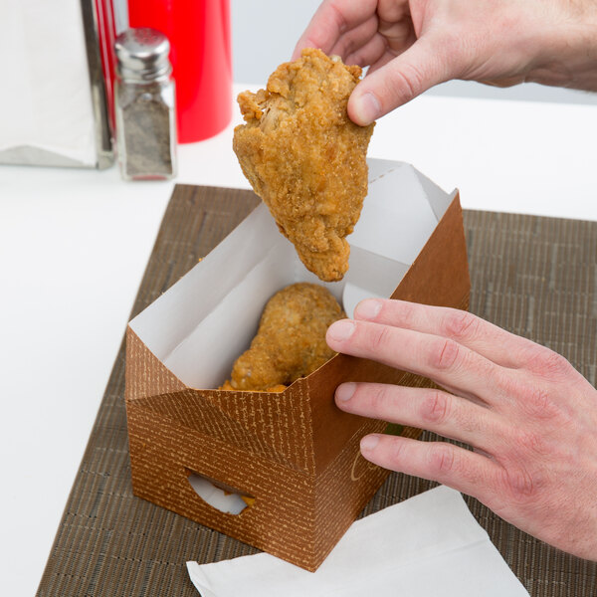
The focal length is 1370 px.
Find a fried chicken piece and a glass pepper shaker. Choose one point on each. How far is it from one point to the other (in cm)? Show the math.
Fried chicken piece: at (306, 157), depth ≈ 68.4 cm
Glass pepper shaker: at (144, 106), depth ≈ 94.6 cm
Difference across the image ≈ 12.7 cm
Depth difference = 94.6 - 68.4 = 26.2 cm
Total distance = √(difference across the image² + depth difference²) = √(12.7² + 26.2²) = 29.1 cm
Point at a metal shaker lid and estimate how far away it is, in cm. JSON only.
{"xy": [142, 54], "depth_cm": 91.1}
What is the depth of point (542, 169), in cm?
101.8
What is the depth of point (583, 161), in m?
1.025
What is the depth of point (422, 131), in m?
1.057
